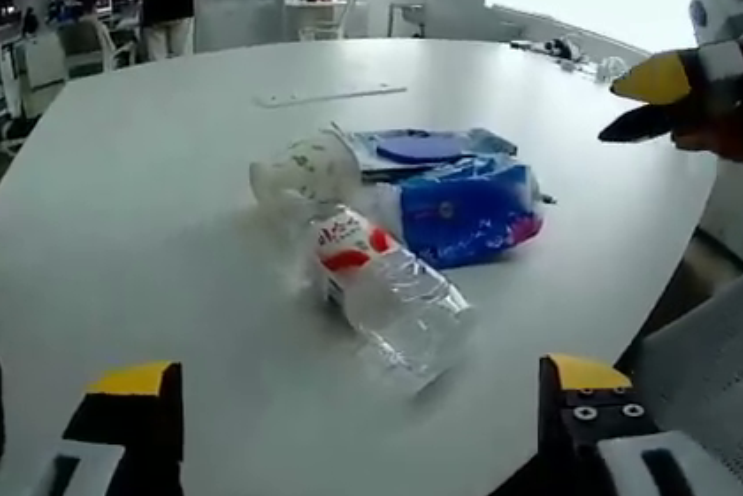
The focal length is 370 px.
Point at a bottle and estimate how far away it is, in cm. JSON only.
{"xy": [405, 309], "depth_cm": 20.1}
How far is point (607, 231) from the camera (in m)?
0.35
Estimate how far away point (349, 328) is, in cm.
24.0
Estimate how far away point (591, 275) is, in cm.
28.9
